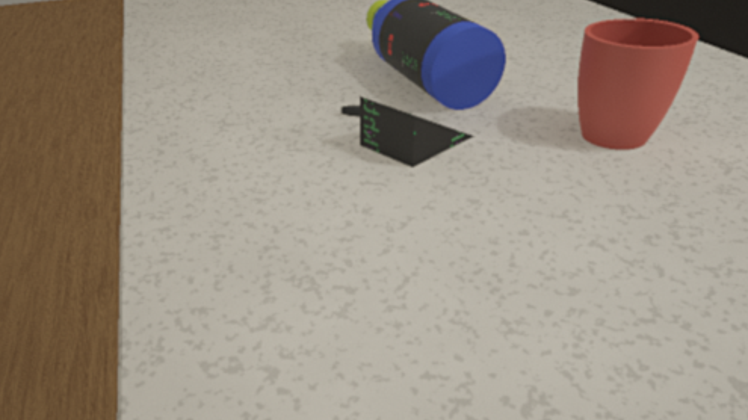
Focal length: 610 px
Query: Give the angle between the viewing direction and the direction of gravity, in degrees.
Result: 59
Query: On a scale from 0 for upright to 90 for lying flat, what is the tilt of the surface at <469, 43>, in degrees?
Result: 0
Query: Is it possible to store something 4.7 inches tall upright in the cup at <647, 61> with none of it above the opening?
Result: No
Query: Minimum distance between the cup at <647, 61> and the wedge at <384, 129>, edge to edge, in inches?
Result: 2.6
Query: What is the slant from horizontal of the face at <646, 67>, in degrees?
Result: 88
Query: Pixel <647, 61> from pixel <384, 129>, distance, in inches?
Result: 5.9
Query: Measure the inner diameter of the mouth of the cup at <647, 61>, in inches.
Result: 2.2
